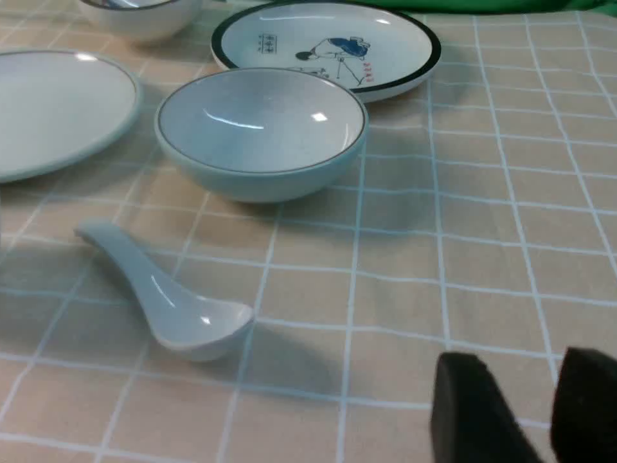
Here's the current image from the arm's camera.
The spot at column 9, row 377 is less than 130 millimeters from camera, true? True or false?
false
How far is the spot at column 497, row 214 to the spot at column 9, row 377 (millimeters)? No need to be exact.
around 284 millimeters
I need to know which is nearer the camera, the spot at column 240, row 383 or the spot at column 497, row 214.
the spot at column 240, row 383
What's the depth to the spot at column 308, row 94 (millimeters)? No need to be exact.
around 401 millimeters
